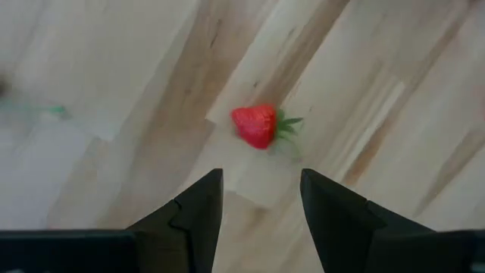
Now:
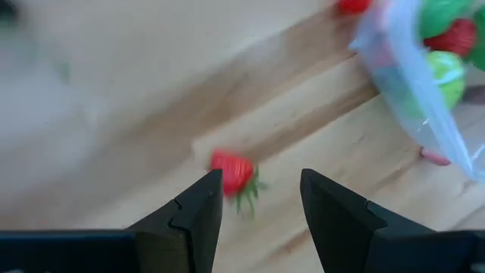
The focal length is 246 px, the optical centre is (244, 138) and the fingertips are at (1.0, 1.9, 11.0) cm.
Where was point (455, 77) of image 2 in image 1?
out of view
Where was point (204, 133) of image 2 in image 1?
[214, 100]
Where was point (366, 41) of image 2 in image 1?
out of view
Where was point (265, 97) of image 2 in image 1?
[251, 32]
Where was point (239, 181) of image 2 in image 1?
[267, 126]
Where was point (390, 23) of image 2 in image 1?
out of view
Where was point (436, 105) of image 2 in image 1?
out of view
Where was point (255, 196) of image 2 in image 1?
[292, 132]
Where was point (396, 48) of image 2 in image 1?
out of view
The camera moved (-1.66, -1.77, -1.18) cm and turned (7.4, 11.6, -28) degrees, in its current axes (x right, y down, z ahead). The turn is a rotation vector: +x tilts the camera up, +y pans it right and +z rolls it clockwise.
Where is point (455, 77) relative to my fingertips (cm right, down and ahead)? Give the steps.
Same point in image 1: out of view, so can't triangulate
Depth by eye ≈ 18.9 cm
Right of the camera ≈ 16.4 cm
Down from the camera ≈ -4.8 cm
Offset = (right, down, depth) - fingertips = (16.4, -4.8, 18.9) - (1.0, 1.9, 11.0) = (15.4, -6.7, 7.9) cm
Would closing now pinch that exact spot? no
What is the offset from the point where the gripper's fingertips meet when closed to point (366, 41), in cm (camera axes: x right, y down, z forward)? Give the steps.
Same point in image 1: out of view, so can't triangulate
Depth by eye ≈ 16.9 cm
Right of the camera ≈ 8.5 cm
Down from the camera ≈ -6.8 cm
Offset = (right, down, depth) - fingertips = (8.5, -6.8, 16.9) - (1.0, 1.9, 11.0) = (7.5, -8.7, 5.9) cm
Would closing now pinch that exact spot? no
